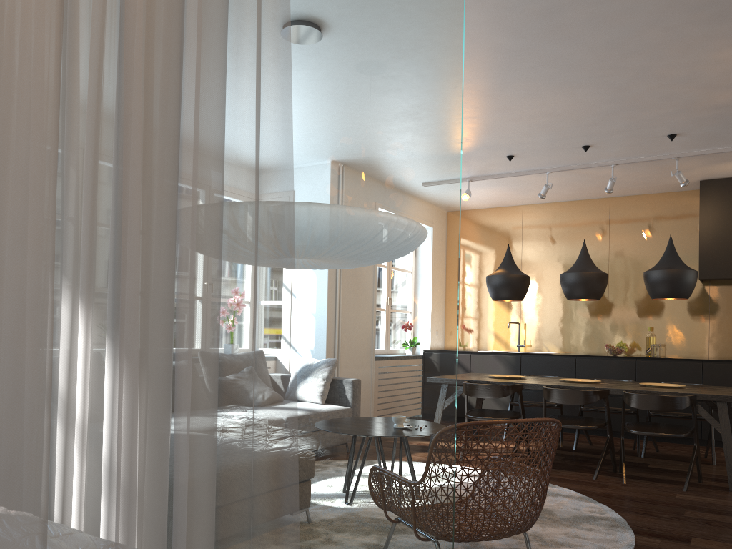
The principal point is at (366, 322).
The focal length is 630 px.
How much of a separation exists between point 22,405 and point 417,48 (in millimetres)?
1629

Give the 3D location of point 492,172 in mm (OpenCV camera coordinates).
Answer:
(1331, -1568, 6633)

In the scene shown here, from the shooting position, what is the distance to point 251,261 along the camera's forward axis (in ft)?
3.45

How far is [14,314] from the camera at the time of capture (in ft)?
2.27

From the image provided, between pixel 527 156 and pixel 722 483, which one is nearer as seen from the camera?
pixel 722 483

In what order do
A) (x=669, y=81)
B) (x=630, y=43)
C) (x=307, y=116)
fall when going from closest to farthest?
1. (x=307, y=116)
2. (x=630, y=43)
3. (x=669, y=81)

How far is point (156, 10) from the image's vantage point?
86 centimetres

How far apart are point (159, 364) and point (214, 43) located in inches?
19.3

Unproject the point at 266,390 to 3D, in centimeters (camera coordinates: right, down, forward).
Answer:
(-18, 12, 114)

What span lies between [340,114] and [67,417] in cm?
152

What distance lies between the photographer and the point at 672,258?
205 inches

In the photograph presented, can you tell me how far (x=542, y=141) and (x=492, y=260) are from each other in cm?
293

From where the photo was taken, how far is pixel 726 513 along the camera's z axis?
154 inches

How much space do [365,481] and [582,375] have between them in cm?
564

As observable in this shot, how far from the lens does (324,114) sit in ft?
6.89

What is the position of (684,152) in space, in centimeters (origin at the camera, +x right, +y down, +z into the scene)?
(291, -155, 578)

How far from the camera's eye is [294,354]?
1.08m

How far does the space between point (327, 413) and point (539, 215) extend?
21.9ft

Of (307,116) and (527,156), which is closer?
(307,116)

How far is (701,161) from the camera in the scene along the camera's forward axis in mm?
6036

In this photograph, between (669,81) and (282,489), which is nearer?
(282,489)

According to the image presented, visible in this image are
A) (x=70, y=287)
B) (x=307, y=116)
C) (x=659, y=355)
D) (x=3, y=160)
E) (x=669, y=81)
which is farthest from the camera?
(x=659, y=355)

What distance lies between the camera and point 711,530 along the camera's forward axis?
11.6 ft
